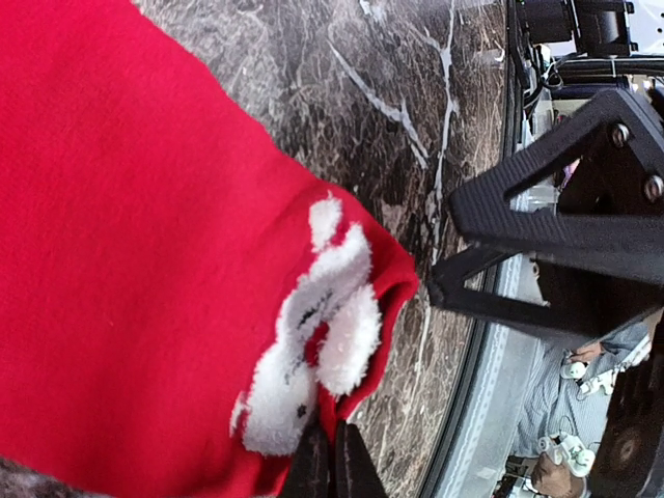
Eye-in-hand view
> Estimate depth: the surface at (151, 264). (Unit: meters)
0.05
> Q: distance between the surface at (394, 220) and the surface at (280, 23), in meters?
0.08
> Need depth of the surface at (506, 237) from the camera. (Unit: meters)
0.08
